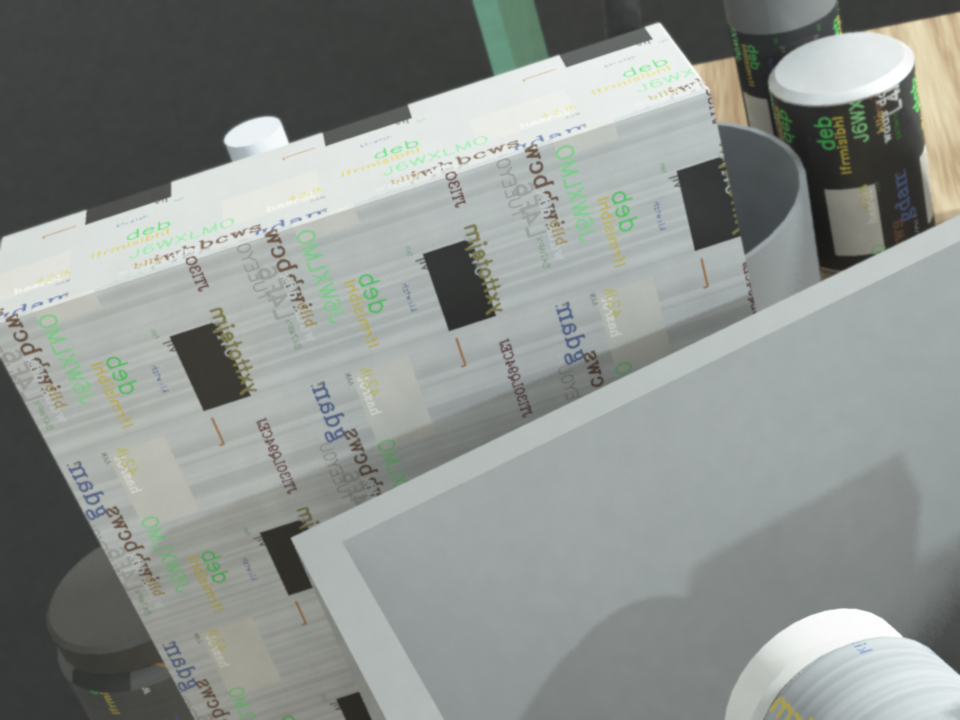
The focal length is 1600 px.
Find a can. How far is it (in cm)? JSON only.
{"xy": [856, 143], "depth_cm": 81.1}
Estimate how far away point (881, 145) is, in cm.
81.3
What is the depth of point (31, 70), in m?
4.179
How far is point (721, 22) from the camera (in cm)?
328.1
